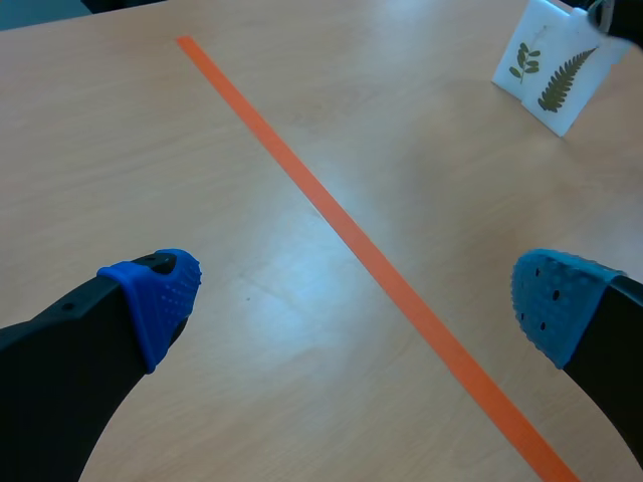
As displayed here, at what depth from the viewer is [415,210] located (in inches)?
13.33

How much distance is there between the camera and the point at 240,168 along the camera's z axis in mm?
348

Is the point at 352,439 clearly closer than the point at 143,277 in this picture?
No

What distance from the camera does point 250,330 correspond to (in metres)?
0.272

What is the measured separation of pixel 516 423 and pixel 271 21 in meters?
0.482

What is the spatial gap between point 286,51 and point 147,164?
0.212m

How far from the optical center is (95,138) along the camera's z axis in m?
0.353

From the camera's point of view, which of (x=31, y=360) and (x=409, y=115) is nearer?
(x=31, y=360)

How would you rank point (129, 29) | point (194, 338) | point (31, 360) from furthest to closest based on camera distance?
point (129, 29)
point (194, 338)
point (31, 360)

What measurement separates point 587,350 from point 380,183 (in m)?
0.278

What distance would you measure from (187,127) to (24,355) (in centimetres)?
34.6

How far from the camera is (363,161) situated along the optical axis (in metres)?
0.364

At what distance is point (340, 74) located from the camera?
1.406 ft

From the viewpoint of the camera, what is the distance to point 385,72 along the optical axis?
436mm

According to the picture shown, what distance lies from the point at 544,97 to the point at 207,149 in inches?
14.21

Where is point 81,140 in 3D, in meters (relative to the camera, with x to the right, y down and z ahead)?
(-0.218, -0.097, 0.351)

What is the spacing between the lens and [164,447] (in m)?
0.230

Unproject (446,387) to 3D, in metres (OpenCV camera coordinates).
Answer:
(0.081, 0.093, 0.263)

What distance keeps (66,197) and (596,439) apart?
0.423 meters

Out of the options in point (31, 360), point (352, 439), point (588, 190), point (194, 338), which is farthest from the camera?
point (588, 190)

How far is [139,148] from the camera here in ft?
1.152

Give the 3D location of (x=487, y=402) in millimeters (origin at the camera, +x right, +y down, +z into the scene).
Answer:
(107, 102, 259)

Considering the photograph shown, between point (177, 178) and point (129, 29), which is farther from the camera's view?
point (129, 29)
